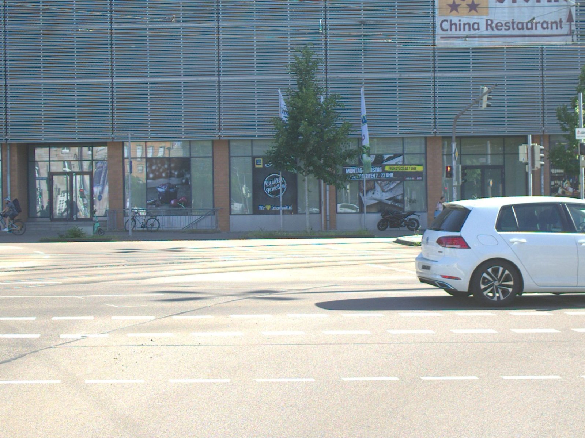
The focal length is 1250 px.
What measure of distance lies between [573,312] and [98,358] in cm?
690

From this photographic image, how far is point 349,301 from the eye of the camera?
55.7ft

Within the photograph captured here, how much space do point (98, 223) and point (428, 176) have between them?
56.5 ft

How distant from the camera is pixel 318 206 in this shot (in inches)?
2481

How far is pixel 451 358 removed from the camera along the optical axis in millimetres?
11679

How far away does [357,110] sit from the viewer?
6237 cm

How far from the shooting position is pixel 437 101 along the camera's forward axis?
62.2m

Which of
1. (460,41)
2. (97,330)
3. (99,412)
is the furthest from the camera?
(460,41)

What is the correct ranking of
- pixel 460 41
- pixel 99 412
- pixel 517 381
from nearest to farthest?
pixel 99 412 → pixel 517 381 → pixel 460 41

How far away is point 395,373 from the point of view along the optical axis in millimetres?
10797

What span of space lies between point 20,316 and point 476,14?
49.9 metres

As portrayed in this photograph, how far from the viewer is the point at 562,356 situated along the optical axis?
39.3 ft

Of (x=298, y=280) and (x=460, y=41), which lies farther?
(x=460, y=41)

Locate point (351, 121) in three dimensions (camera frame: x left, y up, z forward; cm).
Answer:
(-292, 483, 6233)

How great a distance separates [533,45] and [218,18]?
1569 centimetres

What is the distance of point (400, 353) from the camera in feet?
39.3

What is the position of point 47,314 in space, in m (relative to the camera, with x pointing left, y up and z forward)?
(3.00, -1.16, 15.33)

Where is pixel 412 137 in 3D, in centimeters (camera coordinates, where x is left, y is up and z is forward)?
(-602, 407, 6299)

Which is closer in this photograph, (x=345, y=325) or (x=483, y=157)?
(x=345, y=325)

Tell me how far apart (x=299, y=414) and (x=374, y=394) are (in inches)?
41.9

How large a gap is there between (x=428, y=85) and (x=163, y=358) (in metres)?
51.9

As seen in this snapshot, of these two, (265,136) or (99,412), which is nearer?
(99,412)

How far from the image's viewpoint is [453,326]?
14266mm
